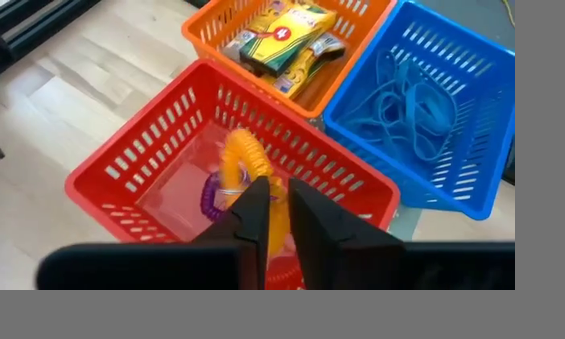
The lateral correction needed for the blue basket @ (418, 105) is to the right.
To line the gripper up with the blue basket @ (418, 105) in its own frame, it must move 0.7cm up.
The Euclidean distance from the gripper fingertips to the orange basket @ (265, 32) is 15.2cm.
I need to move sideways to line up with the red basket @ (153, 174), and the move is 8.4cm to the left.
